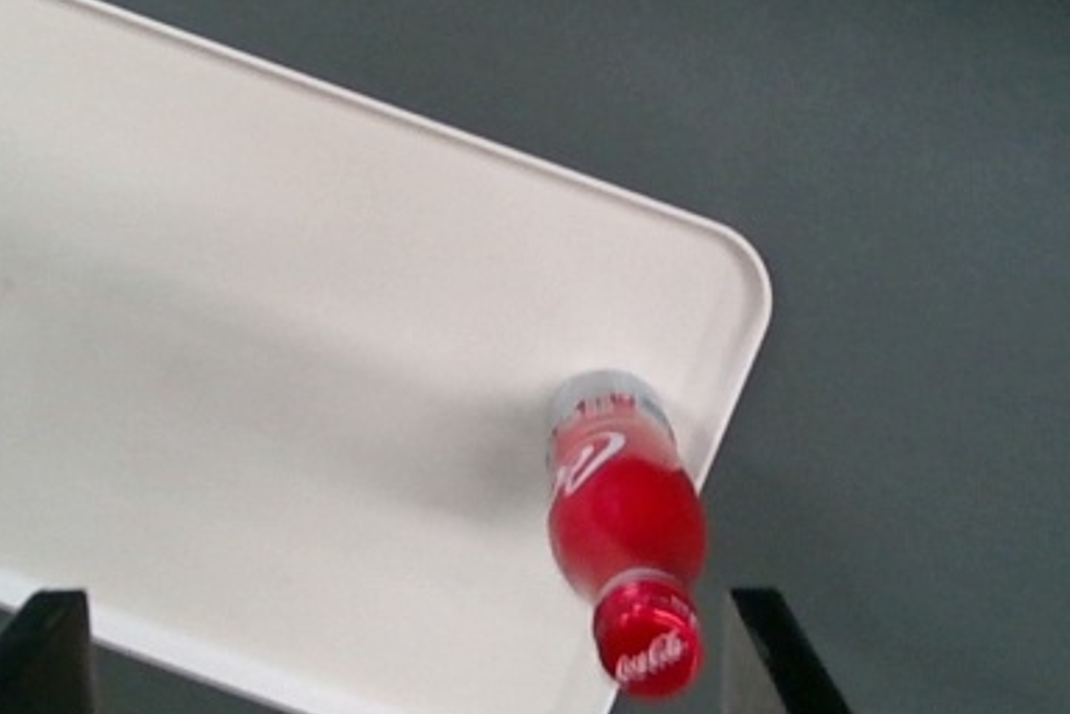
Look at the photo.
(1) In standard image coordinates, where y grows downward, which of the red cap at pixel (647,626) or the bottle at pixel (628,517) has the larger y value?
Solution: The red cap
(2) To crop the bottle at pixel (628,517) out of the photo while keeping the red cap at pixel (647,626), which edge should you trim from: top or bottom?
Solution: Top
